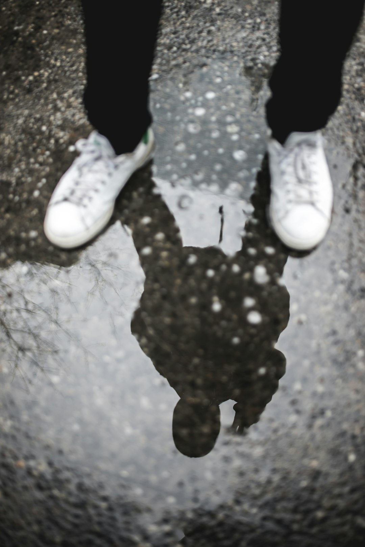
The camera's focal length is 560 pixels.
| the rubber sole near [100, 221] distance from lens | 966 mm |
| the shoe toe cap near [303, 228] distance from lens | 927 mm |
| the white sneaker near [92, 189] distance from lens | 953 mm |
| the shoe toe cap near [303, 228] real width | 90 mm |
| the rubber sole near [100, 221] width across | 101 mm |
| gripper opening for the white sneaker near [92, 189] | 100 mm |
